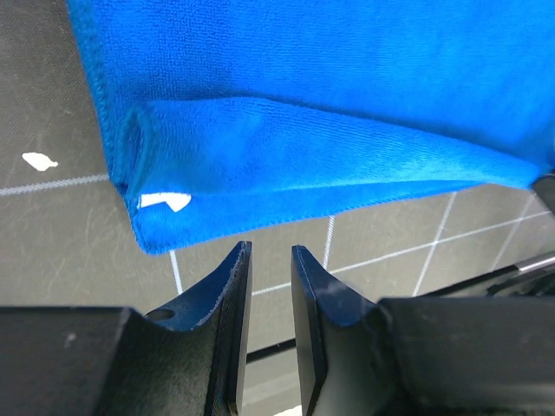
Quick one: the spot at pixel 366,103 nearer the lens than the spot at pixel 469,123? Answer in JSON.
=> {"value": true}
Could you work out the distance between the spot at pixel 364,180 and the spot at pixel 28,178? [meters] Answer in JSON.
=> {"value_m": 0.160}
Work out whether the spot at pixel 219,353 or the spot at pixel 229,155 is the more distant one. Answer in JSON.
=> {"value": "spot at pixel 229,155"}
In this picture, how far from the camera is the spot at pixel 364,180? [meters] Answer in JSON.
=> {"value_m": 0.184}
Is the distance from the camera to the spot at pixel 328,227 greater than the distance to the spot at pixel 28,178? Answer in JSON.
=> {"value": true}
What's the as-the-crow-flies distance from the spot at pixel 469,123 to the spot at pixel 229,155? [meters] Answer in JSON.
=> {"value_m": 0.151}
